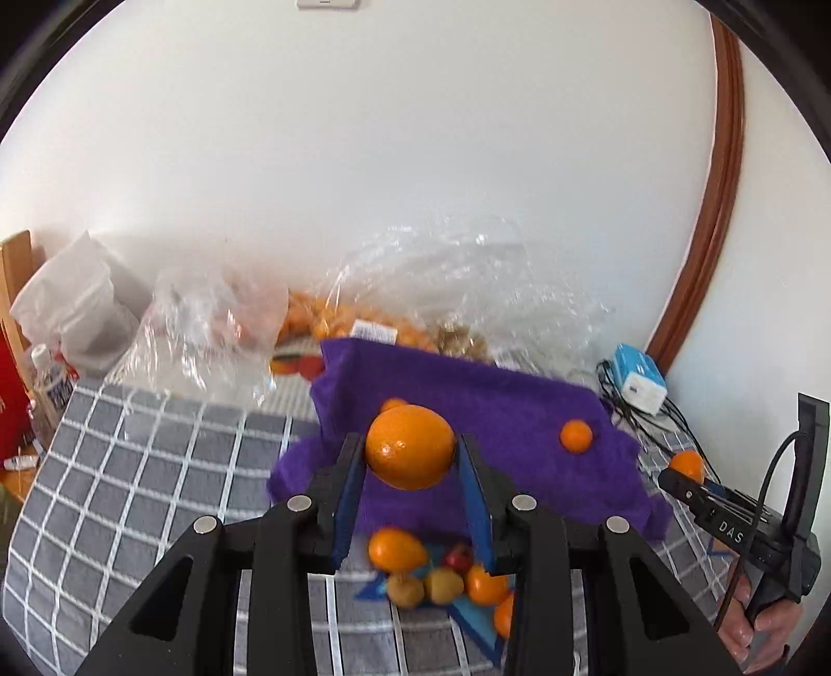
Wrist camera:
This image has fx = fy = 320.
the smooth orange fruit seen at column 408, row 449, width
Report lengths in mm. 32 mm.
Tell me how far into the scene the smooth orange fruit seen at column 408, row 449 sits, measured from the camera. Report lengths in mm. 105 mm.
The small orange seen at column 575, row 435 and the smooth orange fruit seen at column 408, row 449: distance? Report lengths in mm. 286 mm.
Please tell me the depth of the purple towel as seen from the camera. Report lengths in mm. 363 mm.
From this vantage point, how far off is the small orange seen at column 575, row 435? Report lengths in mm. 317 mm.
